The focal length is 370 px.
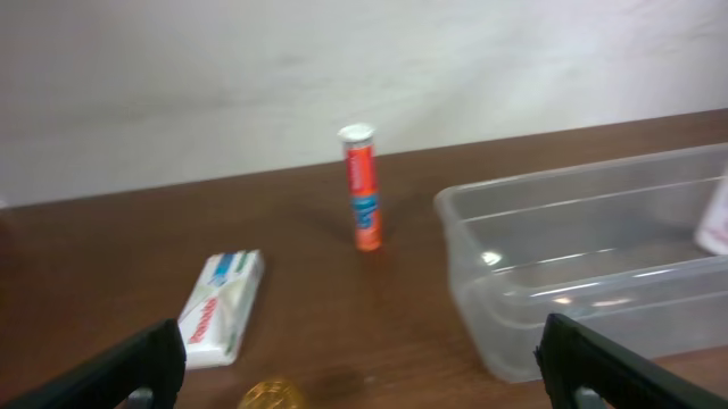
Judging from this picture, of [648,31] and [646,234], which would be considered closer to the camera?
[646,234]

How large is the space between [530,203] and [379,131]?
13.20 inches

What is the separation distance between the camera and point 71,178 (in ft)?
1.949

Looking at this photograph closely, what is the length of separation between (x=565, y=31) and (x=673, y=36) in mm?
187

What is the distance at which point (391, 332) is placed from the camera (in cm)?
31.1

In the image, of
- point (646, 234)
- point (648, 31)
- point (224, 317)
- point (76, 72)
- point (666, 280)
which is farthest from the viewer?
point (648, 31)

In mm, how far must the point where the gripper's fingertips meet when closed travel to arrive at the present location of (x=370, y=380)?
204

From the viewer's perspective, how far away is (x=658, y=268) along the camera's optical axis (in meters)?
0.215

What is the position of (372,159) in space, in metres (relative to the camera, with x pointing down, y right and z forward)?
(-0.044, 0.007, 0.357)

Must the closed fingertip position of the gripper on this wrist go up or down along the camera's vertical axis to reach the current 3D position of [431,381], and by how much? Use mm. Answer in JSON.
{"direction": "down", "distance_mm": 95}

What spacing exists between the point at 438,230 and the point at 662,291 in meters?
0.233

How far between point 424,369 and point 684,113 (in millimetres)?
711

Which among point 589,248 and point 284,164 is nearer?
point 589,248

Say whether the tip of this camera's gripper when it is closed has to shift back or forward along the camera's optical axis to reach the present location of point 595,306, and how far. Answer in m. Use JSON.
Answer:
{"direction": "forward", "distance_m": 0.122}

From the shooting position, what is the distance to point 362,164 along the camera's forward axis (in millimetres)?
352

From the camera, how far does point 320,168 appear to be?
23.88 inches

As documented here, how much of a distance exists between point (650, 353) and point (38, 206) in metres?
0.811

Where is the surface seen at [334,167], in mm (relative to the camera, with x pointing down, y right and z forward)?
(-62, -49, 605)

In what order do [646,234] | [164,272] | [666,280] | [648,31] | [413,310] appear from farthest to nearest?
[648,31] → [164,272] → [646,234] → [413,310] → [666,280]

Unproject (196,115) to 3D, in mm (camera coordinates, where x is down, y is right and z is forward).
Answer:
(-140, -261, 568)

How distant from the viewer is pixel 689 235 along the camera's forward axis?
0.362m

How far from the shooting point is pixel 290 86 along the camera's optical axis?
56.2 cm

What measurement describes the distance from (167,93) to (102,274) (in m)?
0.278

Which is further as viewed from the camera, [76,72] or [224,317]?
[76,72]

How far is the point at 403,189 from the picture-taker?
523mm

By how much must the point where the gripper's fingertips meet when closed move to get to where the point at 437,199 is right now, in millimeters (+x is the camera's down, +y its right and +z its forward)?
(-39, 60, 206)

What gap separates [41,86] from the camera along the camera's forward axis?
0.526 meters
